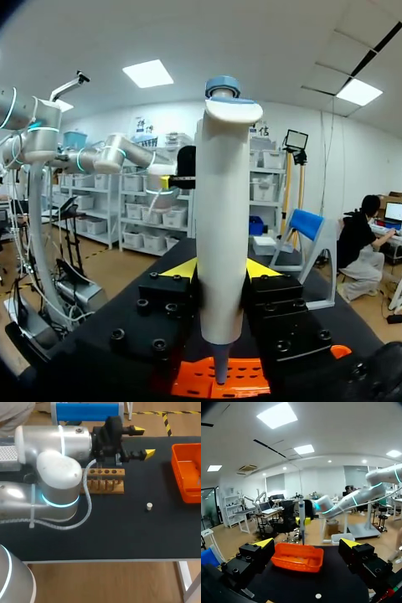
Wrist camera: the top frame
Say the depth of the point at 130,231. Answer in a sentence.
The camera is 2.79 m from the point at 130,231.
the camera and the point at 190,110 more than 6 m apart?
Nope
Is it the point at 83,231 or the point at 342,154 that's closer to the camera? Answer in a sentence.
The point at 342,154 is the nearer one.
